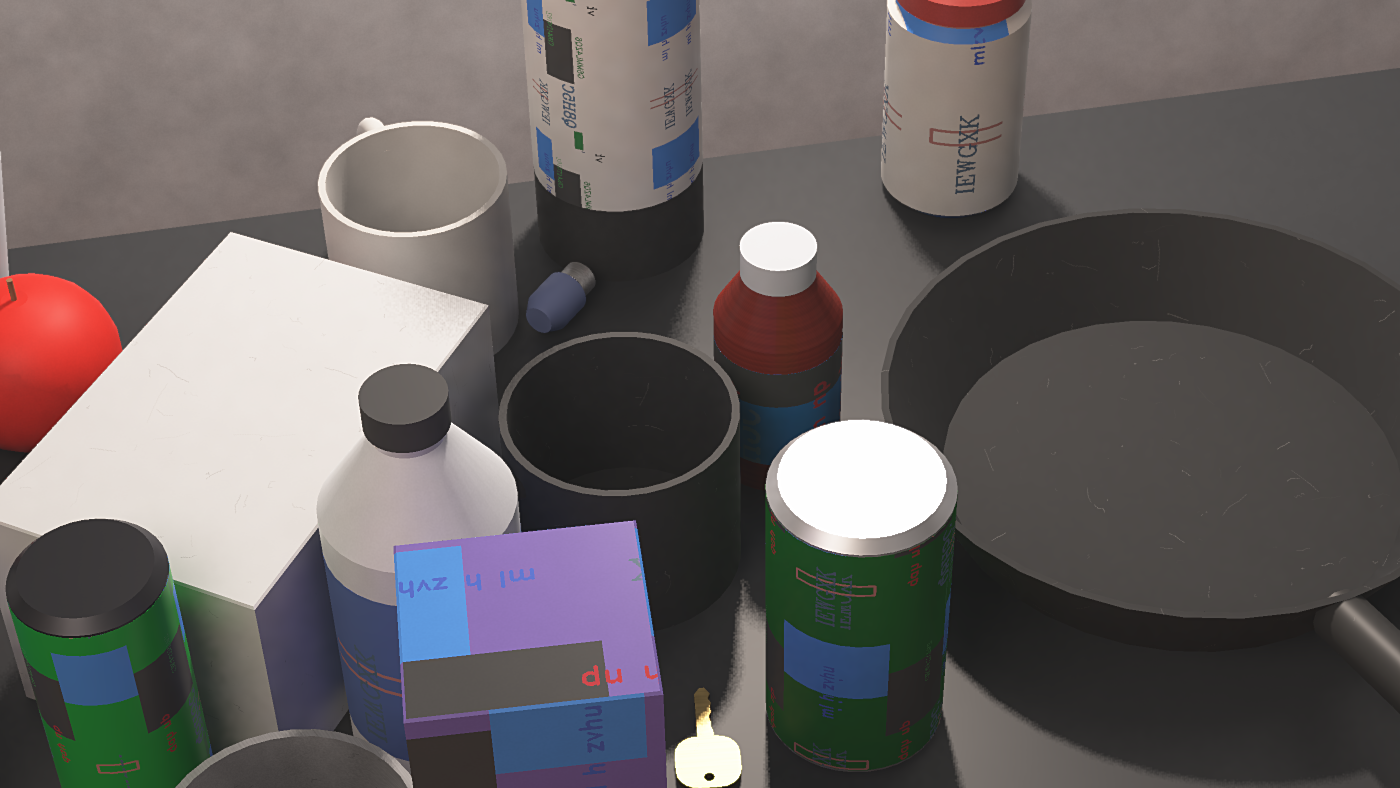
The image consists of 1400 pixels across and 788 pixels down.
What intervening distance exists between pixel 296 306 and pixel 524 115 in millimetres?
630

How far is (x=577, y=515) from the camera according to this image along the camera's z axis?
95.4cm

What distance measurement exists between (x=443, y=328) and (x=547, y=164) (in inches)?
6.61

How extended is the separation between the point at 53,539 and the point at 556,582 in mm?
202

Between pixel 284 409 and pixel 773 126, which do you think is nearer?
pixel 284 409

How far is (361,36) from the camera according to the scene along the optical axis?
1540 millimetres

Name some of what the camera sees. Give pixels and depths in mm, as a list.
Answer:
- plug (560, 298): 1115 mm
- can (857, 593): 873 mm

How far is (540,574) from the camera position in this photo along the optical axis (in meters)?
0.748

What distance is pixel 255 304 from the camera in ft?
3.250

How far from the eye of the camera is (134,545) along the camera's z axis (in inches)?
33.36

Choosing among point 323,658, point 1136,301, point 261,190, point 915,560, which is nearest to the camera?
point 915,560

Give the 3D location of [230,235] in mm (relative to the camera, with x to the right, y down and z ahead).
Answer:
(-187, -63, 1022)

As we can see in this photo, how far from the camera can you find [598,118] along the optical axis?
1091 mm

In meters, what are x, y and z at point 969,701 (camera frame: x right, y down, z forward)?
(0.101, 0.116, 0.967)

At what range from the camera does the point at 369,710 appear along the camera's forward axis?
92.2cm

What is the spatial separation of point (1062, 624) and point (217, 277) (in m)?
0.355

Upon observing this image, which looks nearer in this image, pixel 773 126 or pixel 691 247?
pixel 691 247

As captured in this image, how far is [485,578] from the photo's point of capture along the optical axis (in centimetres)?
74.7
